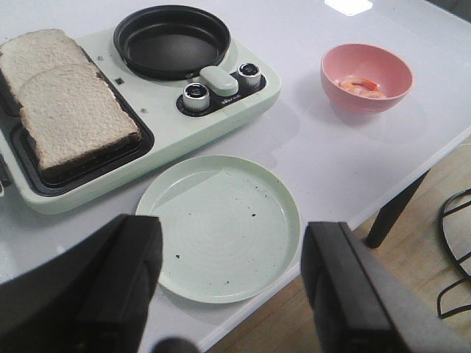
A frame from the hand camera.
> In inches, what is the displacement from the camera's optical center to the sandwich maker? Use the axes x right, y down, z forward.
-2.6, -2.7, 17.9
